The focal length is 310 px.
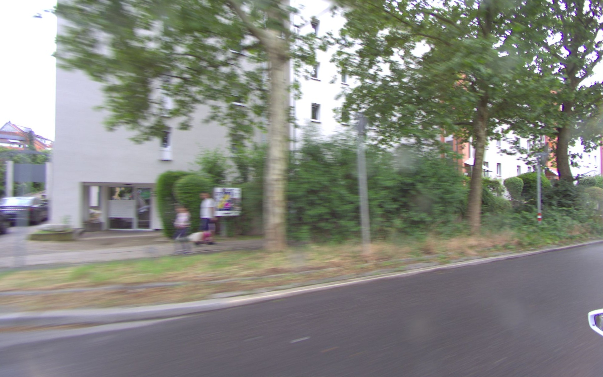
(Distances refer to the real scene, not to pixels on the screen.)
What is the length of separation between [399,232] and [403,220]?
37.2 inches

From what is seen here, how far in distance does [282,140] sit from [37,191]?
55060 mm

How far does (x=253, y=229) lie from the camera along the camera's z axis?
12.6m

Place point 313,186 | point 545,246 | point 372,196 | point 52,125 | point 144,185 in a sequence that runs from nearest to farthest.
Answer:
point 313,186
point 372,196
point 545,246
point 52,125
point 144,185

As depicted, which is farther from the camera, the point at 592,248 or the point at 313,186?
the point at 592,248

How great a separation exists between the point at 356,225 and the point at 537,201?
9.80 m

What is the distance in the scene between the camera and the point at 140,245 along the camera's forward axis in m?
9.57

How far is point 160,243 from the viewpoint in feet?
32.4

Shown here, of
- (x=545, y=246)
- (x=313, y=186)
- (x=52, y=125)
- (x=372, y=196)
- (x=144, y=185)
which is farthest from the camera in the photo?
(x=144, y=185)

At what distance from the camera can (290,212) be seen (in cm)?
696

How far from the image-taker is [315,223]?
7.46 metres

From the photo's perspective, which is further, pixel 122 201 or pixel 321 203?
pixel 122 201

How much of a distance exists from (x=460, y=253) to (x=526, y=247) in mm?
2588

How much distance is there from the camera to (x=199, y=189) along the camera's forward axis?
1171 cm

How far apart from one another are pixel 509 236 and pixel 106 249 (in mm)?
11757

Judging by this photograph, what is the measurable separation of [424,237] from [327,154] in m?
2.90

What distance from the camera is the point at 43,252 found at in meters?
8.32

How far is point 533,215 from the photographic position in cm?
1051

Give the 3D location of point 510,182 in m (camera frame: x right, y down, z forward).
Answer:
(16.72, -0.66, 25.01)

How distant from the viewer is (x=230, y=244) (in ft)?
32.4

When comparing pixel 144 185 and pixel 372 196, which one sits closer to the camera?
pixel 372 196

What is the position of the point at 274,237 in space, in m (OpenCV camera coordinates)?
(-0.61, 0.92, 6.45)

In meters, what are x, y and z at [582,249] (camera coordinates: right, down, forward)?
(7.91, 1.60, 8.78)
